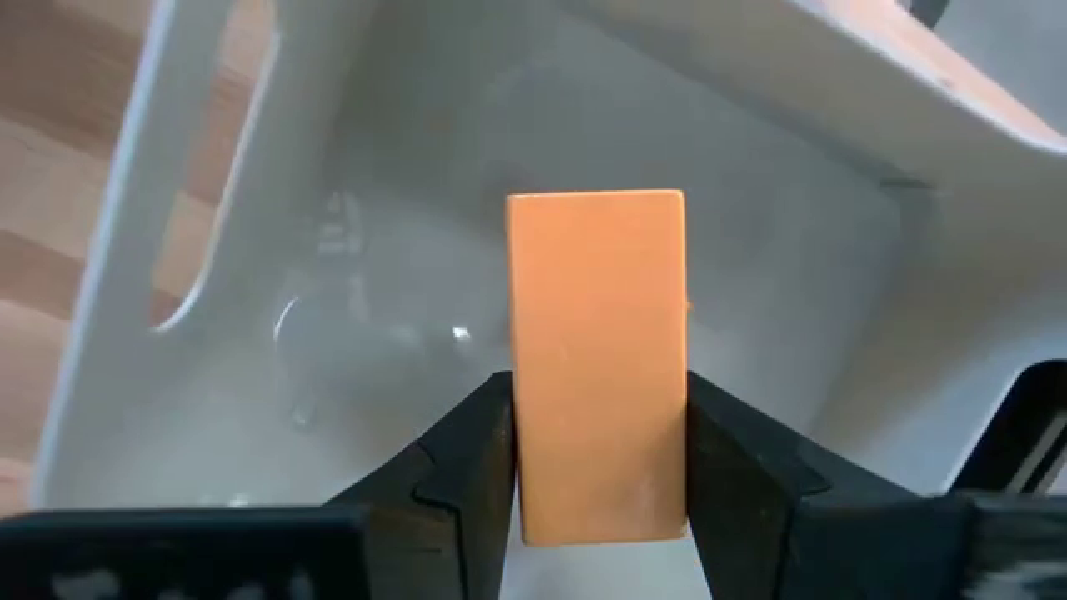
A grasp on the orange block at (599, 360) requires a jaw opening of about 2.8 cm.
Along its longest axis, the orange block at (599, 360) measures 5.9 cm.
